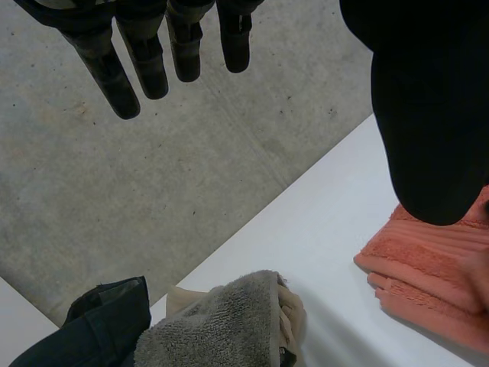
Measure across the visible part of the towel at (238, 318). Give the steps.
Physical size ~ 14.2 cm
Endpoints: (166, 318), (302, 318)
Apparent size = 302 - 166 = 136 px
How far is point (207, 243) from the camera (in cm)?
68.9
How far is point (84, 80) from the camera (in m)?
0.591
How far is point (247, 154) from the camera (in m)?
0.699
